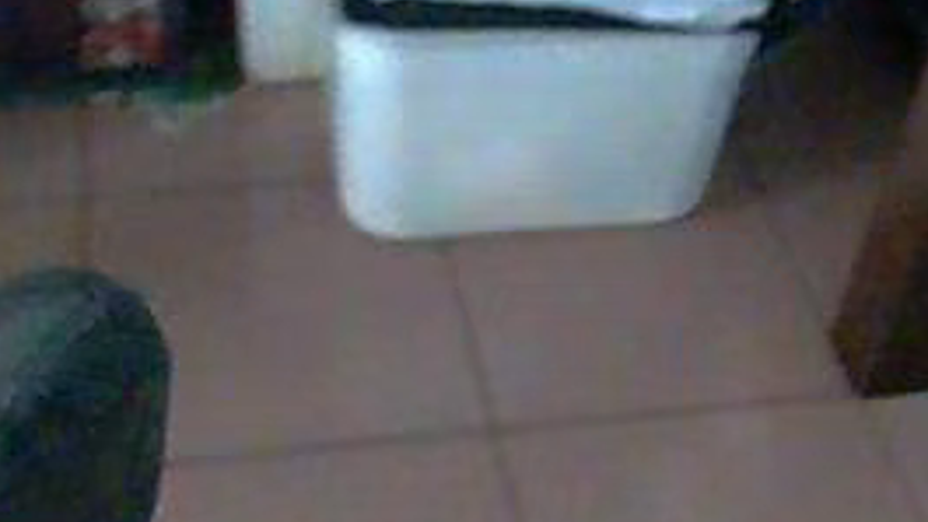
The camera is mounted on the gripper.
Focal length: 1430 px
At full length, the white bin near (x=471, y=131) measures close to 280 millimeters.
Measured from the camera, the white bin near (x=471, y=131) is 983 millimeters away.
